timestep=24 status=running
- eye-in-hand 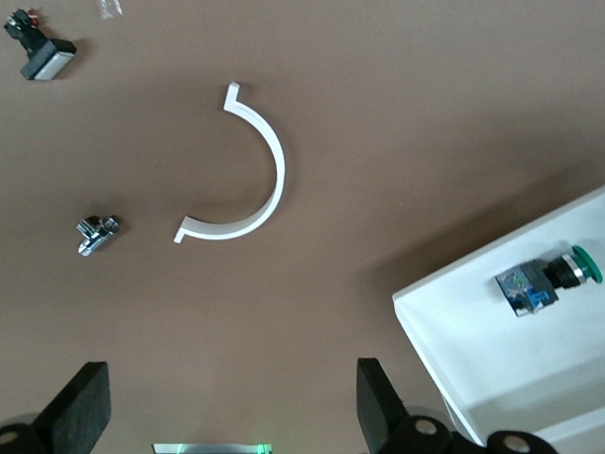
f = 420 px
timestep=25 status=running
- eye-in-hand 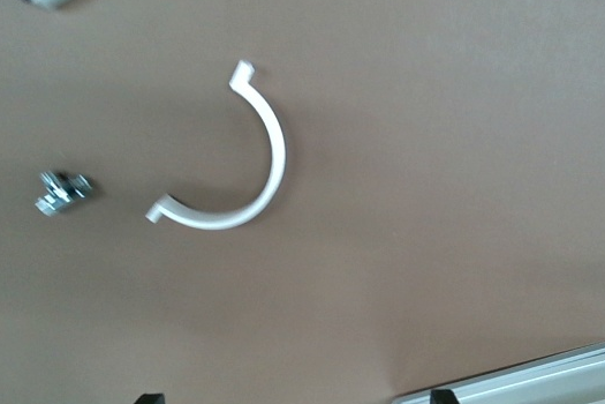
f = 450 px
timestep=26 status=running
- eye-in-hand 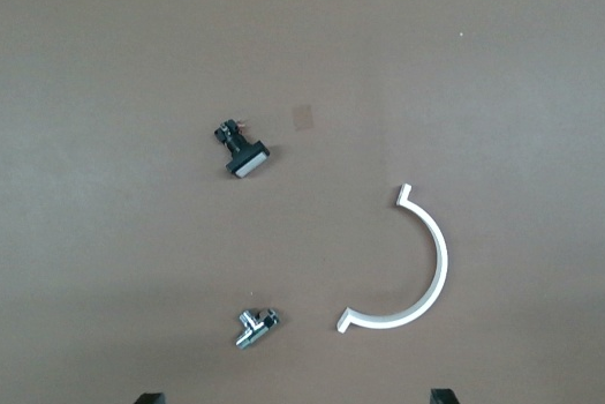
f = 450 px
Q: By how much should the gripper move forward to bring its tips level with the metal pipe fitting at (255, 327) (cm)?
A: 36.8
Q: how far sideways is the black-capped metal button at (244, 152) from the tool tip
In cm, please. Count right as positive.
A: -8.7
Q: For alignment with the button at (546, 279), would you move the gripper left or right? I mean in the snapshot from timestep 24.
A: right
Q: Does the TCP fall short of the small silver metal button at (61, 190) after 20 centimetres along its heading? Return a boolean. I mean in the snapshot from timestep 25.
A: True
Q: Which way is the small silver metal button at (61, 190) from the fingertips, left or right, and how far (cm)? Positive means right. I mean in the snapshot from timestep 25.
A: -27.5
